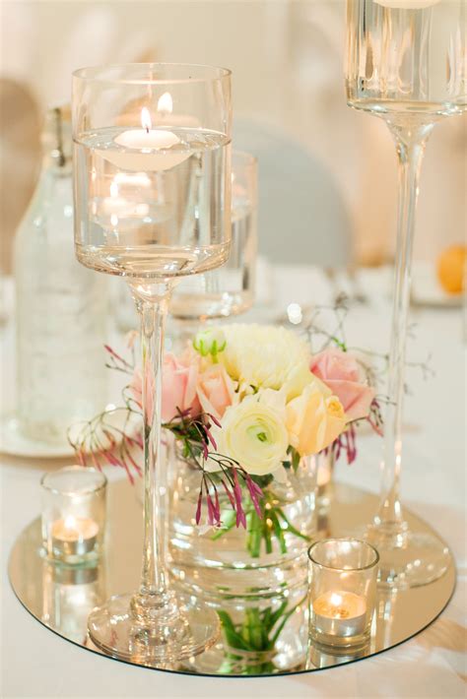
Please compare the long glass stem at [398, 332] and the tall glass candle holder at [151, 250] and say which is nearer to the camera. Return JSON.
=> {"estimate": "tall glass candle holder"}
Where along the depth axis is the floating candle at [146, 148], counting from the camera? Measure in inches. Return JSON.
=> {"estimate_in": 35}
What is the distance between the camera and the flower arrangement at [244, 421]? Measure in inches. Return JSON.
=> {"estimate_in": 38}
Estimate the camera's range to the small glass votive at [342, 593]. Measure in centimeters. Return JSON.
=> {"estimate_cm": 98}
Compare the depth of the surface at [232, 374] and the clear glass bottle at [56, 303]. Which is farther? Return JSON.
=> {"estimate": "clear glass bottle at [56, 303]"}
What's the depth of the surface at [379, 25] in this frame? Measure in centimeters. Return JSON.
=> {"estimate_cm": 100}
